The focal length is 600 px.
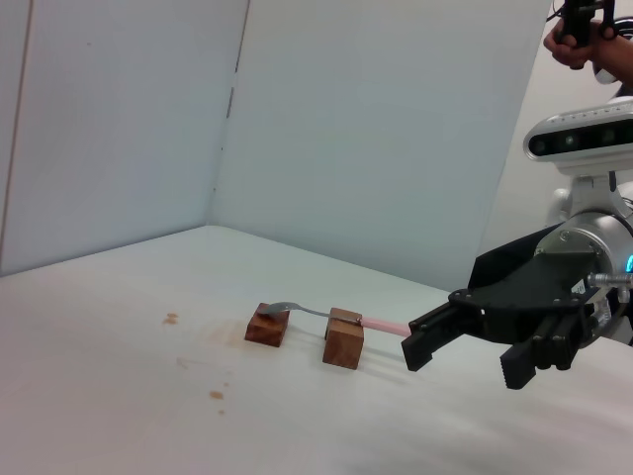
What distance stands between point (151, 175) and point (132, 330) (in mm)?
273

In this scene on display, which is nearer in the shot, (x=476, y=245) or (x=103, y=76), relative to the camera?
(x=103, y=76)

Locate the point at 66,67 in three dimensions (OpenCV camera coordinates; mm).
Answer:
(-211, -150, 527)

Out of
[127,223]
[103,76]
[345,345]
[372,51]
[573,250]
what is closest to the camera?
[573,250]

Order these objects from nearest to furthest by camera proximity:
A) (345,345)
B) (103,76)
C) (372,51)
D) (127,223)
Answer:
(345,345) → (103,76) → (127,223) → (372,51)

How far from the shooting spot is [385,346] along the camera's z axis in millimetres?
554

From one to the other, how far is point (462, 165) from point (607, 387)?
0.325 meters

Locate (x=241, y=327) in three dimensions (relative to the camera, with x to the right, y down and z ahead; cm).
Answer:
(-6.0, 7.6, 52.8)

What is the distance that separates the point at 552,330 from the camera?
28.6 cm

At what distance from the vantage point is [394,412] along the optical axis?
0.434 m

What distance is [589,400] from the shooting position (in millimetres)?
534

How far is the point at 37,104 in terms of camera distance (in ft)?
1.666

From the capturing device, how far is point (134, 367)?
41.9cm

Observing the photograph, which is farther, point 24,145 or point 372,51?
point 372,51

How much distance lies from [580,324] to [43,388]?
1.009 ft

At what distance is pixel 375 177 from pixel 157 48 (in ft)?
1.065

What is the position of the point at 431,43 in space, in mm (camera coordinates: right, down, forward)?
(154, -249, 767)

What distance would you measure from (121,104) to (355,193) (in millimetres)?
338

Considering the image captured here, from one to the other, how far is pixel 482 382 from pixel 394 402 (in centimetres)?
11.1

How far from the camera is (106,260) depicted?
2.055 feet

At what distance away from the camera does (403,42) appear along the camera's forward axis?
0.775m

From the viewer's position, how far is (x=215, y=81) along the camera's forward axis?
2.572ft

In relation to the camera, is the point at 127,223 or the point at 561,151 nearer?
the point at 561,151
